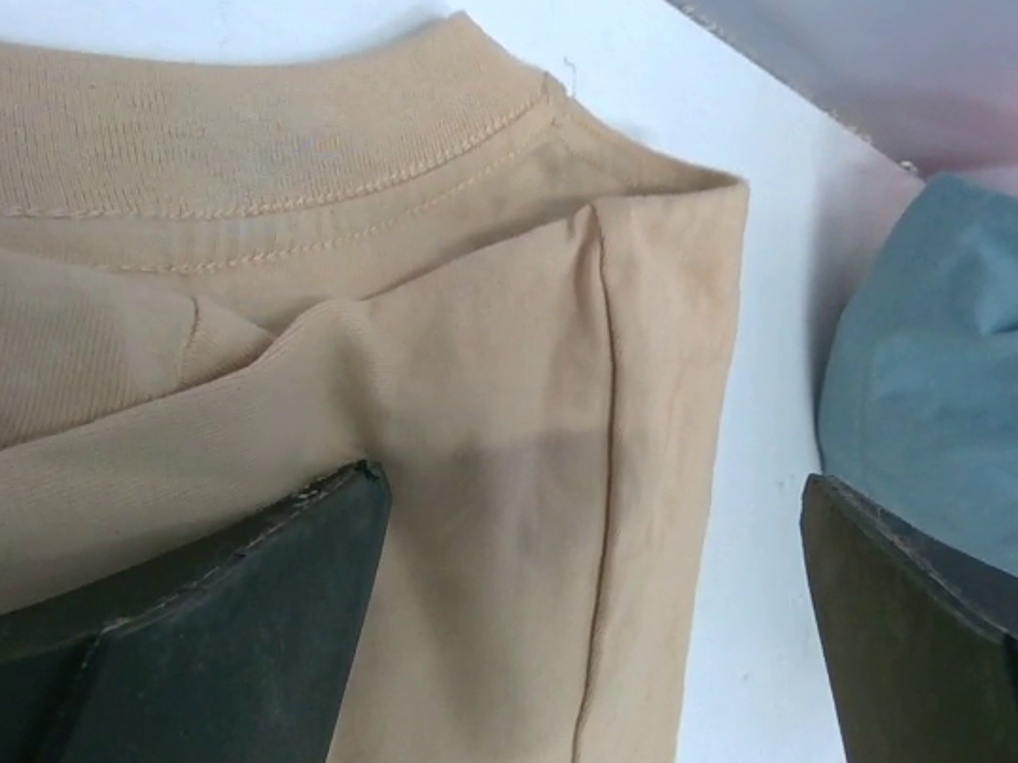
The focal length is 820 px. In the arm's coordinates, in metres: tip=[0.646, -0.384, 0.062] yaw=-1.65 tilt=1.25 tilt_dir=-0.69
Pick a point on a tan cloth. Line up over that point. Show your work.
Tan cloth: at (197, 281)
Where the gripper would land: (465, 478)
Error right in the image ~ -0.053 m
Error up in the image ~ 0.034 m
Image right, in the arm's axes = (cos(yaw), sin(yaw)) = (cos(-1.65), sin(-1.65)) = (-0.079, -0.997)
Image up, in the arm's axes = (-sin(yaw), cos(yaw)) = (0.997, -0.079)
Move = error right * image right + error up * image up = -0.053 * (-0.079, -0.997) + 0.034 * (0.997, -0.079) = (0.038, 0.050) m
New position = tip + move = (0.646, -0.384) + (0.038, 0.050) = (0.684, -0.334) m
Distance to move = sqrt(0.038**2 + 0.050**2) = 0.063 m
Lined up before moving (within 0.02 m)? 0.063 >= 0.02, so no
